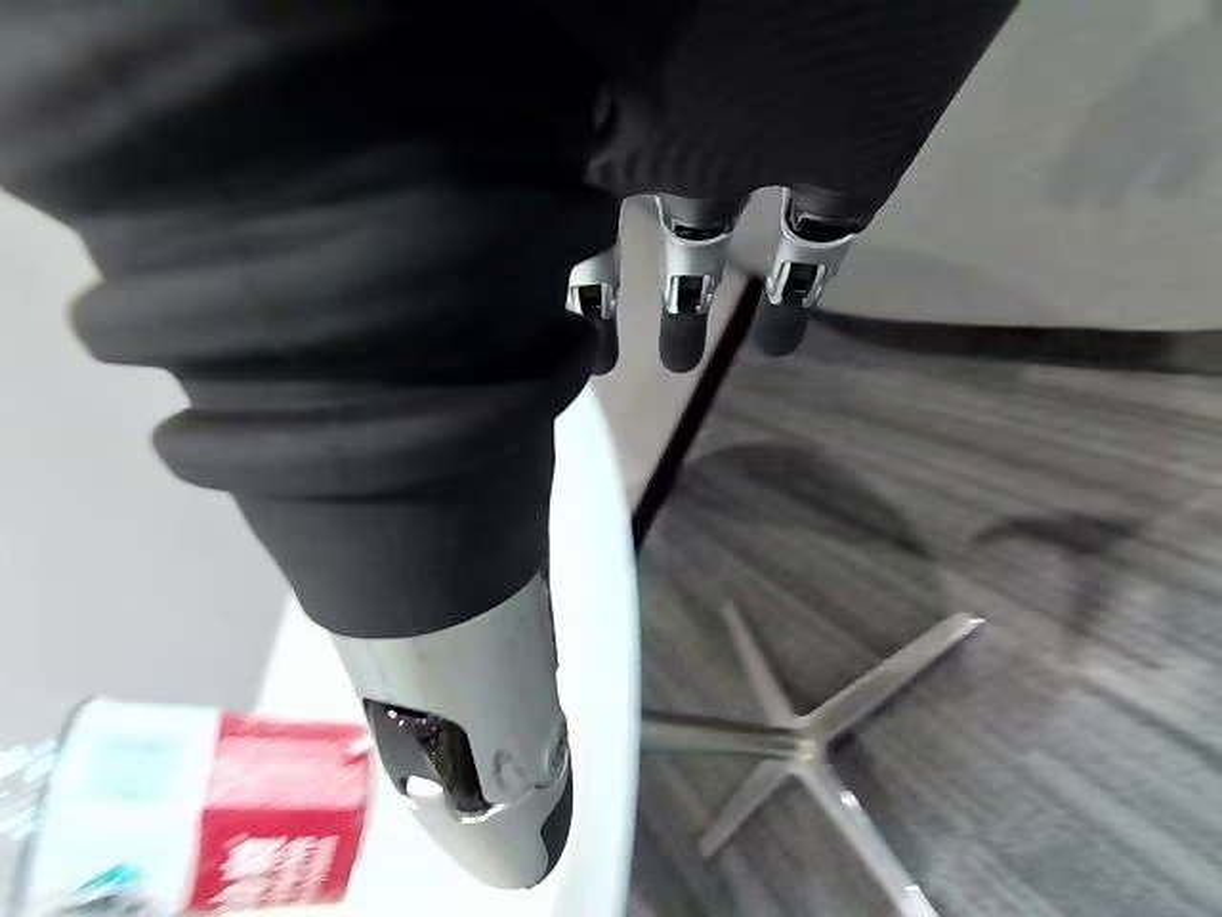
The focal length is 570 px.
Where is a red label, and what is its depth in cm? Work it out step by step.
Position in the image: (281, 826)
Edge pixels: (207, 808), (362, 828)
Size in the image = sqrt((362 - 207)**2 + (828 - 808)**2) = 156 px
Real size ~ 4.9 cm
Distance from the camera = focal length * real size / size in the image = 570 * 4.9 / 156 = 17.9 cm
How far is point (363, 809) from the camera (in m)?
0.204
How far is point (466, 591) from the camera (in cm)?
6.5
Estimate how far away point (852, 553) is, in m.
0.705
